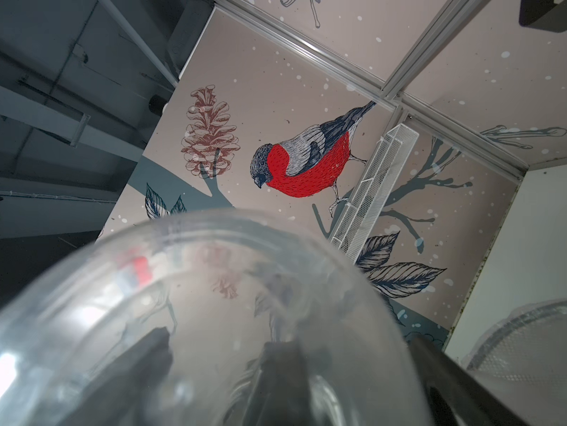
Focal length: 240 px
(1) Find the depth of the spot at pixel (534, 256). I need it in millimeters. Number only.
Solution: 495
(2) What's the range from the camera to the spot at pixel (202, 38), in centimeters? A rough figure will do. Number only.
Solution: 67
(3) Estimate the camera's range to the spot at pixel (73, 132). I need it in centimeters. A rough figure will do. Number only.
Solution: 219
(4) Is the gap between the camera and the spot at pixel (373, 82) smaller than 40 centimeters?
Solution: no
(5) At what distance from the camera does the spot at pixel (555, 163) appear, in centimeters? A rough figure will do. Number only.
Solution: 55
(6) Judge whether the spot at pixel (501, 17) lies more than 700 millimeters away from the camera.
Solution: no
